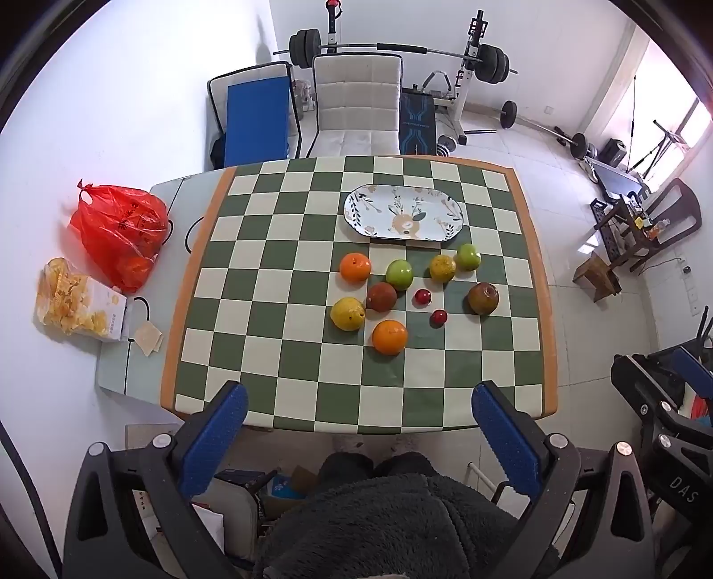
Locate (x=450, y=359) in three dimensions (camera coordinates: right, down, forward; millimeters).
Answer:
(181, 112, 508)

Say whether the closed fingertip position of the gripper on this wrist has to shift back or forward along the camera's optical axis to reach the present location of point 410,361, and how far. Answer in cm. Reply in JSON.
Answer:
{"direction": "forward", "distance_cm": 37.7}

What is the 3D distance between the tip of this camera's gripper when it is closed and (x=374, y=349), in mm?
392

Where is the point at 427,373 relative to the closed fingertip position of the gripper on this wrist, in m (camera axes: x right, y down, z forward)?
(0.133, 0.101, 0.368)

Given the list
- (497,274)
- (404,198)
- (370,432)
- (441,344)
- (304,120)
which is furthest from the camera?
(304,120)

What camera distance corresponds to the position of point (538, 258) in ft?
1.91

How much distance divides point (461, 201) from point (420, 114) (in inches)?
57.15

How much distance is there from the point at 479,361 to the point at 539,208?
1684 millimetres

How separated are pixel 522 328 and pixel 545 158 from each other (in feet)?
7.45

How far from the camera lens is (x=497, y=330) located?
52.5 centimetres

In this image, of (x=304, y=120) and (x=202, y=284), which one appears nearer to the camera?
(x=202, y=284)

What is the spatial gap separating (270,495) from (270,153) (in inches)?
58.91

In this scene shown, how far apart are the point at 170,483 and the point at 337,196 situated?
0.67 metres

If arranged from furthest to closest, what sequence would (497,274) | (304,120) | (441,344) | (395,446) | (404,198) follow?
1. (304,120)
2. (395,446)
3. (404,198)
4. (497,274)
5. (441,344)

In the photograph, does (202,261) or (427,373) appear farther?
(202,261)

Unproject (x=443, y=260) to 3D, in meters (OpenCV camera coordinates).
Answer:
(0.169, -0.084, 0.524)

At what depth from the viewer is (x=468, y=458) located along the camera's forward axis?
3.378ft

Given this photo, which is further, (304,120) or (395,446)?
(304,120)

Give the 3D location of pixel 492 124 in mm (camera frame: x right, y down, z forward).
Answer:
(1233, -1636, 1904)

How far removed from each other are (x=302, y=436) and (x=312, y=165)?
3.398 ft

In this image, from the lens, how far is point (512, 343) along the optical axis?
0.51m

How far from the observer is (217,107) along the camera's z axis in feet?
3.13

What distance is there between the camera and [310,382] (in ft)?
1.63

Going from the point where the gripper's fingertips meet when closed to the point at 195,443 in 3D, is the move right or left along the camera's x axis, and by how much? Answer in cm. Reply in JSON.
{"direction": "left", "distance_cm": 5.5}

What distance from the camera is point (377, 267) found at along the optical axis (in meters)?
0.58

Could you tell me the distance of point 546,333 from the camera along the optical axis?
518 mm

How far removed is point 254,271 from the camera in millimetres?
577
